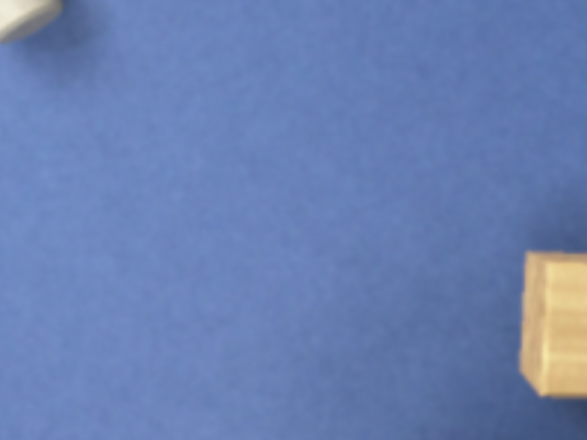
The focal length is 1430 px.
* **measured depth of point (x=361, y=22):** 283 millimeters
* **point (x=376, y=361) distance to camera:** 285 millimeters
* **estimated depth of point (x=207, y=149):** 285 millimeters
